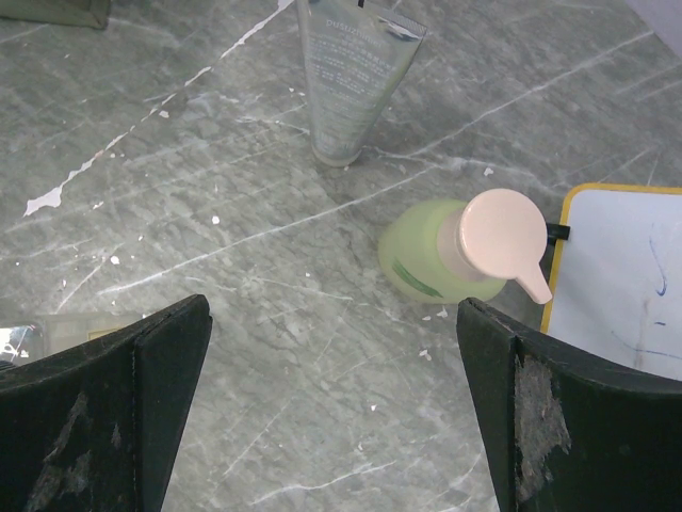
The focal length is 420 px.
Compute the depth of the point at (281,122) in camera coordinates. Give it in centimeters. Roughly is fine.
40 centimeters, roughly.
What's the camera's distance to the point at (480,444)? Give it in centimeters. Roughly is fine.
It's about 39 centimeters away.
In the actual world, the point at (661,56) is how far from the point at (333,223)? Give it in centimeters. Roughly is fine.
About 40 centimeters.
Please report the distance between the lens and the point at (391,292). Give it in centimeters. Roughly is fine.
39 centimeters from the camera.
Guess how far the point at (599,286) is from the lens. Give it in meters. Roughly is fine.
0.36 meters.
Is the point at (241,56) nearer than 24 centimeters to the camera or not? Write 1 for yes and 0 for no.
0
